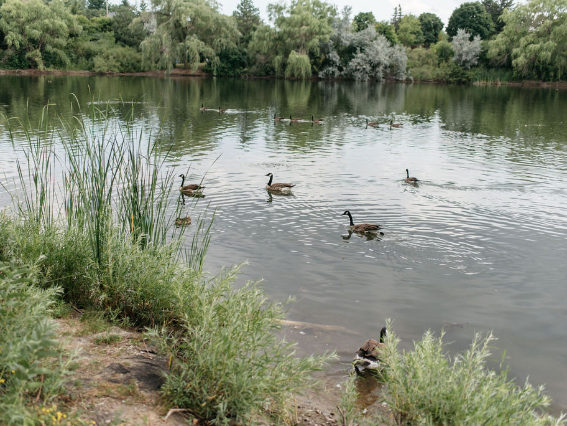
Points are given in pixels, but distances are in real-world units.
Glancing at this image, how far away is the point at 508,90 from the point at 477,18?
102 ft

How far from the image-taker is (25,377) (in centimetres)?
273

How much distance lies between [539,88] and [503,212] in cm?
5165

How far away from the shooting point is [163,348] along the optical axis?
12.9ft

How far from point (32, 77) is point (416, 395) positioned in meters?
56.9

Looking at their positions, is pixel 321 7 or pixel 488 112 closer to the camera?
pixel 488 112

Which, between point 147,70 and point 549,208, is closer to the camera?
point 549,208

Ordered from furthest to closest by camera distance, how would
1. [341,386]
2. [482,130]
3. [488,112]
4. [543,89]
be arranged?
1. [543,89]
2. [488,112]
3. [482,130]
4. [341,386]

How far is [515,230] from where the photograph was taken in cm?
1012

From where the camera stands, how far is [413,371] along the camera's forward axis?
12.1ft

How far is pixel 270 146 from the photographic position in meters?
19.9

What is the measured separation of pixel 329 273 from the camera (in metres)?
7.99

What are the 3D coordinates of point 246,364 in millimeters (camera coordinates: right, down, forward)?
(-277, 1133, 3564)

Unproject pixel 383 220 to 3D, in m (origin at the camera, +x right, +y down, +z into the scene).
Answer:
(2.25, 0.18, 10.77)

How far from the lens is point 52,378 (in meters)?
3.00

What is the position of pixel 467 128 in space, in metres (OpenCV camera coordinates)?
(10.10, -4.63, 26.31)

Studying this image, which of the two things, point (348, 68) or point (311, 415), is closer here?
point (311, 415)

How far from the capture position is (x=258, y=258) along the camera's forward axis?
8457 millimetres

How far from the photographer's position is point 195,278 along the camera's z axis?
4870 mm

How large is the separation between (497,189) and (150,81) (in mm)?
45372

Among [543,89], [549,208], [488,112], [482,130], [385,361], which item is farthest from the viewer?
[543,89]

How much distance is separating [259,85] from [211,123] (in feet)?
92.4

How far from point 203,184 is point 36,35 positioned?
174 feet
